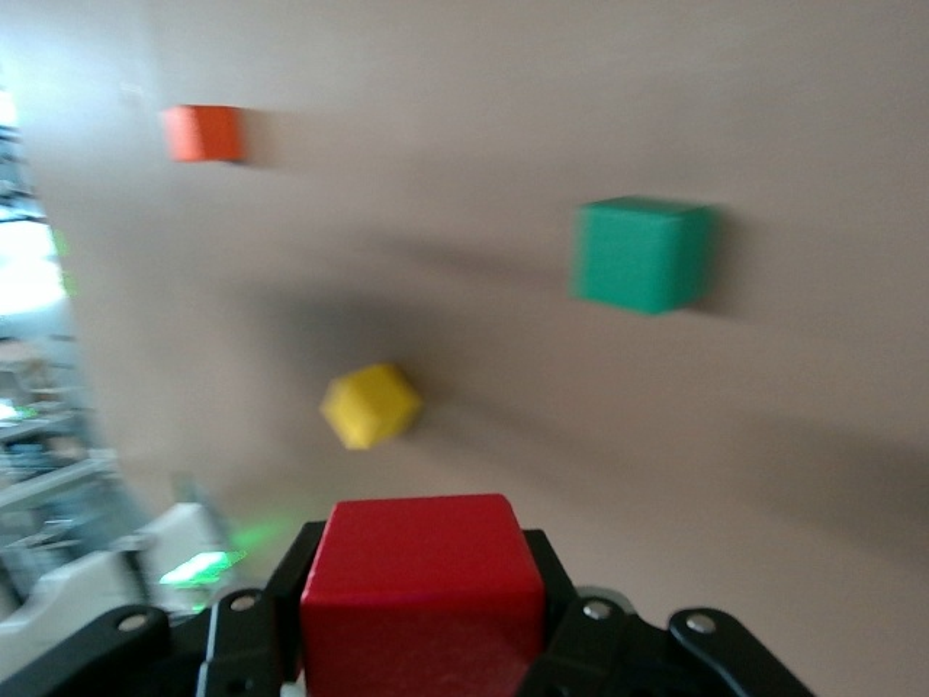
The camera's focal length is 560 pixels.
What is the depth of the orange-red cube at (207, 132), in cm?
57.5
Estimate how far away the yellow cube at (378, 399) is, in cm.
49.6
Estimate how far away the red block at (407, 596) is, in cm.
12.1
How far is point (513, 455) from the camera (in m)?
0.43
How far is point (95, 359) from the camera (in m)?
1.23
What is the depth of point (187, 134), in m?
0.54
